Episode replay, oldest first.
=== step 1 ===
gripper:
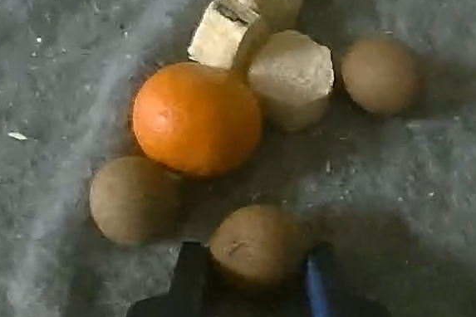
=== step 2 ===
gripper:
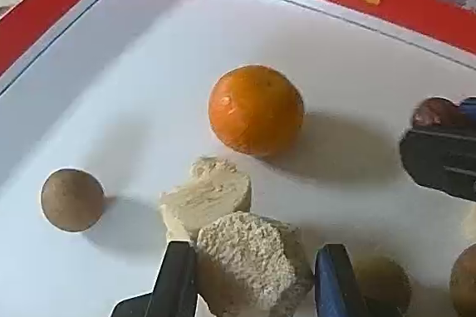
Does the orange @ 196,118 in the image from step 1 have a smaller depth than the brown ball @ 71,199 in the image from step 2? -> yes
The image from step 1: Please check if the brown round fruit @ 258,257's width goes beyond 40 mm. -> no
